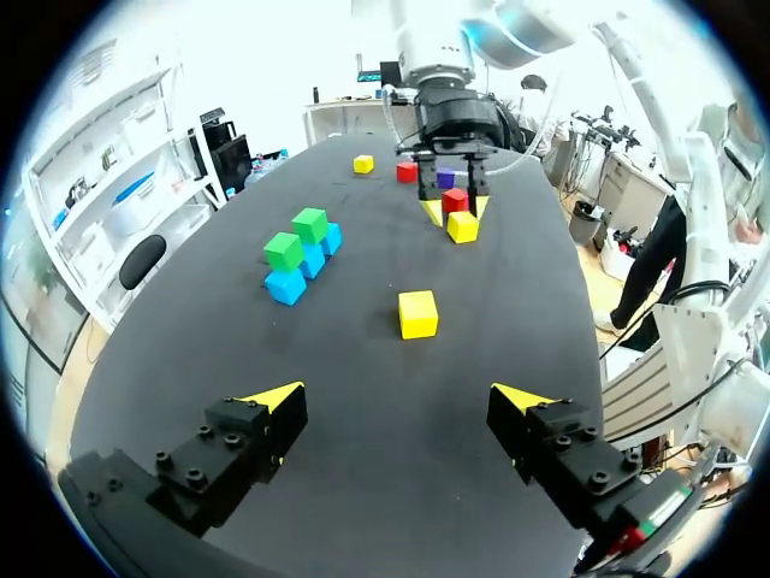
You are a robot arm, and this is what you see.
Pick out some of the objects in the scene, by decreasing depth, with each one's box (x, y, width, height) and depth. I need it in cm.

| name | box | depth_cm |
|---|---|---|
| gray trash bin | [569, 201, 31, 45] | 142.0 |
| yellow cube | [354, 155, 20, 20] | 46.6 |
| red cube | [396, 163, 21, 21] | 43.1 |
| blue cube | [437, 170, 18, 19] | 41.1 |
| red cube | [442, 188, 27, 25] | 34.3 |
| blue cube | [320, 223, 23, 33] | 30.0 |
| yellow cube | [448, 212, 31, 31] | 29.9 |
| blue cube | [300, 244, 26, 35] | 27.5 |
| green cube | [291, 208, 36, 36] | 25.6 |
| blue cube | [265, 269, 42, 37] | 23.9 |
| green cube | [263, 232, 40, 40] | 22.6 |
| yellow cube | [398, 290, 41, 50] | 20.8 |

